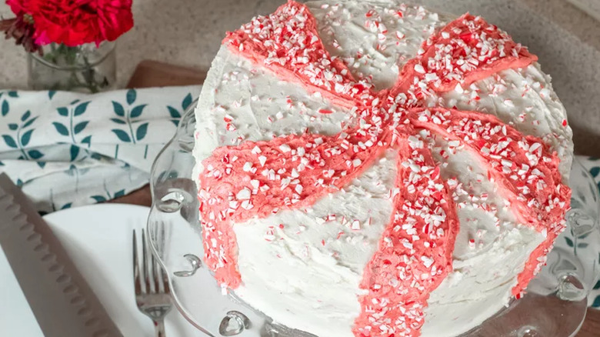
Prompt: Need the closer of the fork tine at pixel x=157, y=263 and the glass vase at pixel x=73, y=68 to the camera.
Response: The fork tine

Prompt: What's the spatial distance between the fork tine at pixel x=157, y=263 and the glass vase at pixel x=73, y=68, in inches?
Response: ~7.5 in

